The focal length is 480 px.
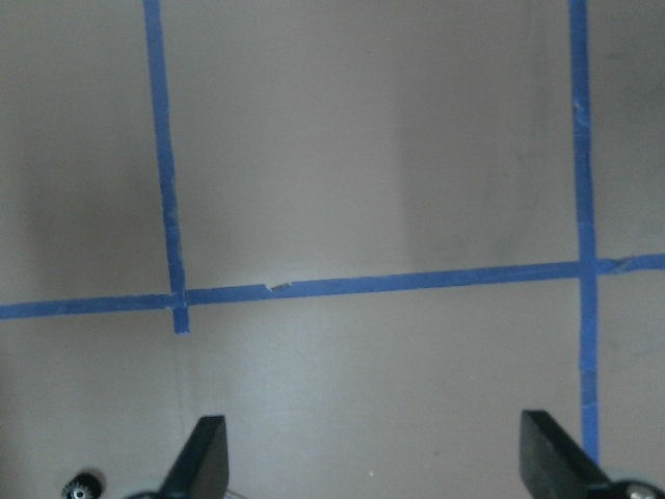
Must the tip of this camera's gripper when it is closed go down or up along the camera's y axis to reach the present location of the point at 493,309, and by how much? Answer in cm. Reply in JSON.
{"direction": "up", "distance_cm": 2.2}

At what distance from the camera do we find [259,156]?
28.9cm

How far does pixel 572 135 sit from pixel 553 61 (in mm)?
43

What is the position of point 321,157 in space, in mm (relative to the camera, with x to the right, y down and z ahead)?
(-8, -55, 287)

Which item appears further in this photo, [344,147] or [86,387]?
[86,387]

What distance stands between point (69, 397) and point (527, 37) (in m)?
0.36

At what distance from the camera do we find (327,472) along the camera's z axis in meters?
0.31

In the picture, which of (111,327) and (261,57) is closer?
(261,57)

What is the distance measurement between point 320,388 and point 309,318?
0.04 metres

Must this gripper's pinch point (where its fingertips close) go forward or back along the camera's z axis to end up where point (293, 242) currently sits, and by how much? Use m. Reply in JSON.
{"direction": "forward", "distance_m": 0.133}

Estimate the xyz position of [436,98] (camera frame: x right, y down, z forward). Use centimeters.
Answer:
(5.9, -8.8, 28.0)

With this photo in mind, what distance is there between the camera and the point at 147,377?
1.007 feet

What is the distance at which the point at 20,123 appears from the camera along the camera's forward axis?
295 mm

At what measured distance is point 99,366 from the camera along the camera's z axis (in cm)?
30.8

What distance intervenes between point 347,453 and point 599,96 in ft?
0.86

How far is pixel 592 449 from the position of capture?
29.6cm

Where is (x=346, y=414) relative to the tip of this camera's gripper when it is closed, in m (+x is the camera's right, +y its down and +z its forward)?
(-0.004, 0.045, 0.142)

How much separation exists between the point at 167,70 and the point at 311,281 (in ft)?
0.50

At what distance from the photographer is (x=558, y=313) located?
28.9cm

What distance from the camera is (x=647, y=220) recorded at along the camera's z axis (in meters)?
0.28

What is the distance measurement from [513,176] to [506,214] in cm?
2.3

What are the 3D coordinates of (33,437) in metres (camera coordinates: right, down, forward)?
(-0.198, 0.123, 0.316)

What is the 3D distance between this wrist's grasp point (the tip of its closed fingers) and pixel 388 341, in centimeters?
13.8

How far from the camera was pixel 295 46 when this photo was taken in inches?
11.09

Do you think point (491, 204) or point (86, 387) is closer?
point (491, 204)
